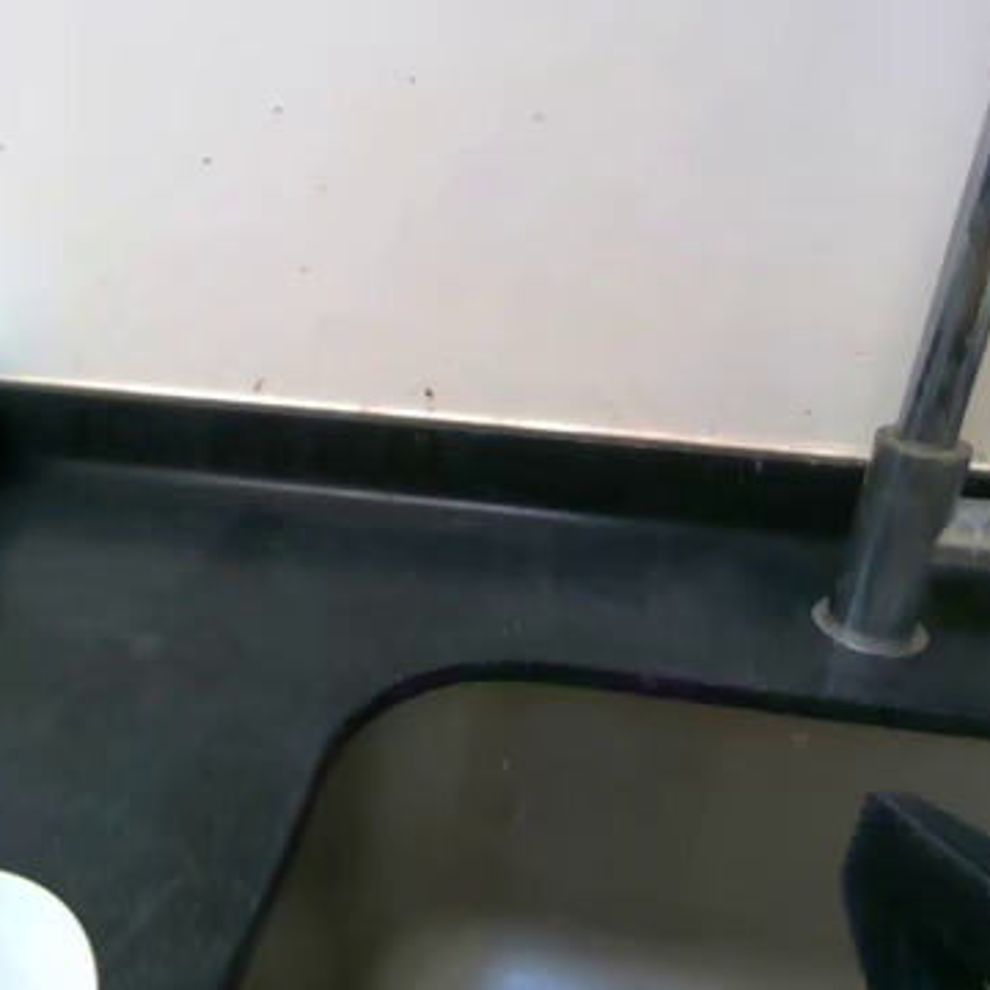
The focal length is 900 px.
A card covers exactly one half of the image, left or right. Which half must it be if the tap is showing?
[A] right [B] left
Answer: [B]
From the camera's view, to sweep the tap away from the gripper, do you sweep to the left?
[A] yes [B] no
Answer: [B]
